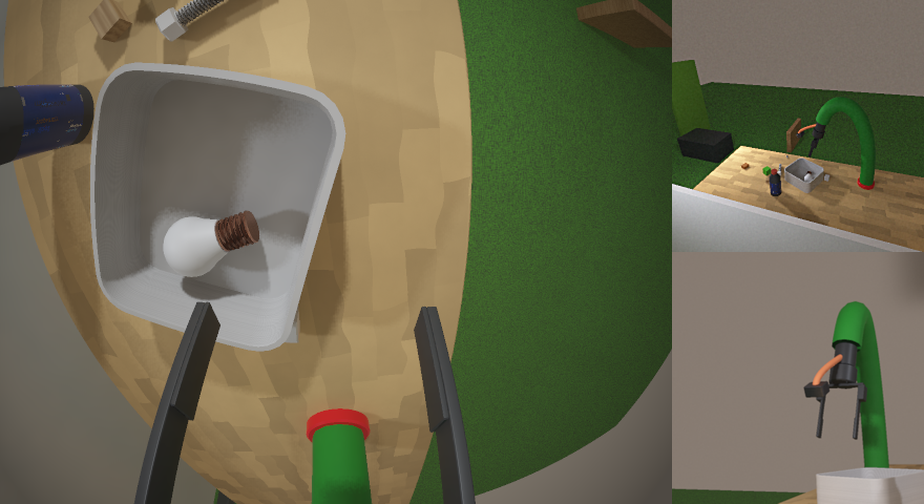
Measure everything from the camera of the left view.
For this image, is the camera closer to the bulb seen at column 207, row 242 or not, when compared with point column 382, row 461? yes
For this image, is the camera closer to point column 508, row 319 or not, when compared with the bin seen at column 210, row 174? no
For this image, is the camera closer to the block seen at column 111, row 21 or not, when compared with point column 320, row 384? yes
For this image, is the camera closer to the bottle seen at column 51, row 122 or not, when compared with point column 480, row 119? yes
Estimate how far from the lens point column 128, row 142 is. The depth is 17.0 cm.
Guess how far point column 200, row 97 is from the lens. It's about 18.5 cm away.
